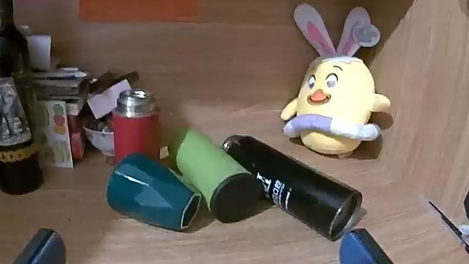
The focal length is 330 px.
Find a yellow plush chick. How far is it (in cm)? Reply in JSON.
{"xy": [336, 102], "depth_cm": 50.4}
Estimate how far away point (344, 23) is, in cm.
59.7
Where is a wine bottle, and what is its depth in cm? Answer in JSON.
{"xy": [4, 55], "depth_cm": 33.0}
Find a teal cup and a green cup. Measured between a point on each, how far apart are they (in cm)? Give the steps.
Teal cup: at (144, 189), depth ≈ 34.1 cm
Green cup: at (231, 192), depth ≈ 35.9 cm
Gap across the image ≈ 9.2 cm
Depth gap = 35.9 - 34.1 = 1.8 cm
Distance = √(gap across the image² + depth gap²) = √(9.2² + 1.8²) = 9.4 cm
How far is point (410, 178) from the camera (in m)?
0.467
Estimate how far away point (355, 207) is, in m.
0.354
